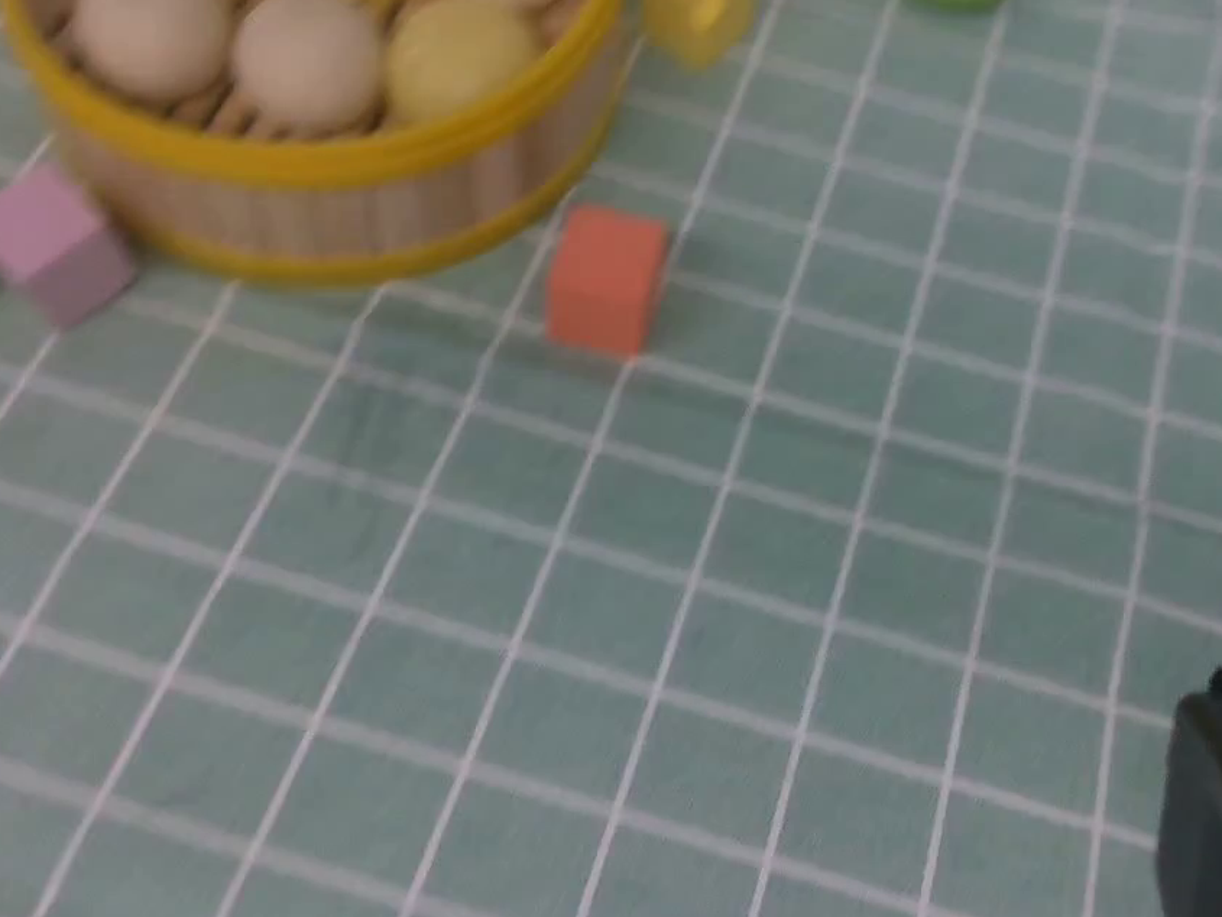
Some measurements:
1. Is the yellow bun @ (466, 44) narrow enough for a parallel gripper with a 3 centimetres stroke?
[A] Yes [B] No
B
2. In the displayed image, does the yellow-rimmed wooden-slat steamer basket @ (363, 207) lie down or up relative to the yellow bun @ (466, 44)?
[A] down [B] up
A
